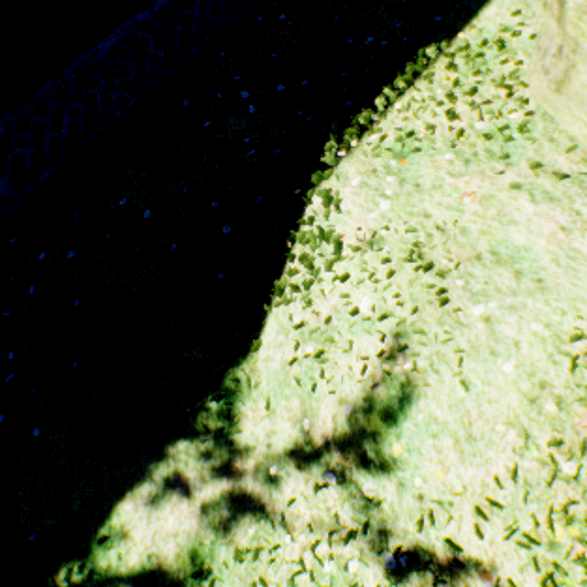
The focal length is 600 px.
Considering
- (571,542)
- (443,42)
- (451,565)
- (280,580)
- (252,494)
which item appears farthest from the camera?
(443,42)

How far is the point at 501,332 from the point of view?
4.10 metres

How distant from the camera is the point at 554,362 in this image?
3.88 meters

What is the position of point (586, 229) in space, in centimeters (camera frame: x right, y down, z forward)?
(211, -49, 427)

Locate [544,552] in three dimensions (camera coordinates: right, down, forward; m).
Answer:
(1.42, 1.41, 3.67)

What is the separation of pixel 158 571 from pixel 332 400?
65.7 inches

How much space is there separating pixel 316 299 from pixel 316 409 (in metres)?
0.83

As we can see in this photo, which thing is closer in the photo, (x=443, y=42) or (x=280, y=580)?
(x=280, y=580)

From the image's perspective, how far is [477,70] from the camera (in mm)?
5466

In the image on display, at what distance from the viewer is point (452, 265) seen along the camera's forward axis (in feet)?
14.8

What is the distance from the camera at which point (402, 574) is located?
4050mm

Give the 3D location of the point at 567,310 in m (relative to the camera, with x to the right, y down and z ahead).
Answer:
(1.82, 0.08, 4.02)

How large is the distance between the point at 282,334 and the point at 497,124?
8.58 feet

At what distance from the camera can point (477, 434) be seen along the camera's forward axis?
13.0ft

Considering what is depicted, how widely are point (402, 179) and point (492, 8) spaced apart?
8.28ft

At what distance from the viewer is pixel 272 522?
4480 millimetres

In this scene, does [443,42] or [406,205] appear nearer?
[406,205]

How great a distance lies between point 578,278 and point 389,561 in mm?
2202

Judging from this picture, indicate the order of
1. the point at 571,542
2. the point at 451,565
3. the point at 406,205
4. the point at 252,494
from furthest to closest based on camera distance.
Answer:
the point at 406,205, the point at 252,494, the point at 451,565, the point at 571,542

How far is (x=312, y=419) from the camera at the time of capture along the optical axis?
4.71m

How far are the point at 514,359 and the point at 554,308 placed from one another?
1.49 feet

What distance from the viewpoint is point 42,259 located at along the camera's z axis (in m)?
6.86
